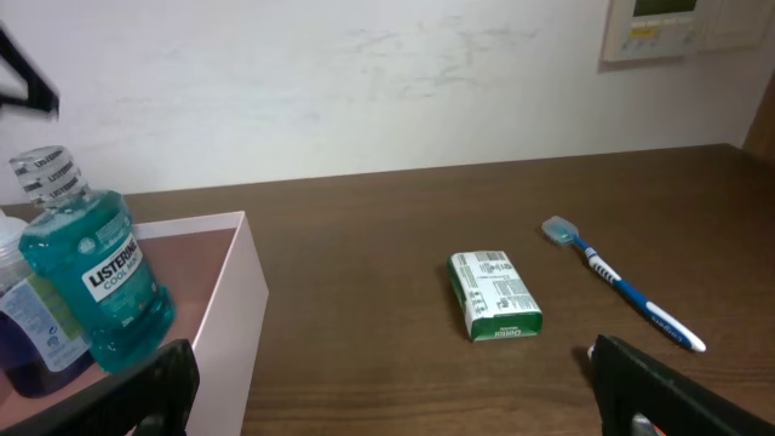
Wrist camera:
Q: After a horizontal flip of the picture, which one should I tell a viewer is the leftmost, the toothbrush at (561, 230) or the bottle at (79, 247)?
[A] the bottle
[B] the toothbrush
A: [B] the toothbrush
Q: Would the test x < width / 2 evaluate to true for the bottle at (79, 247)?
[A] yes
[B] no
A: [A] yes
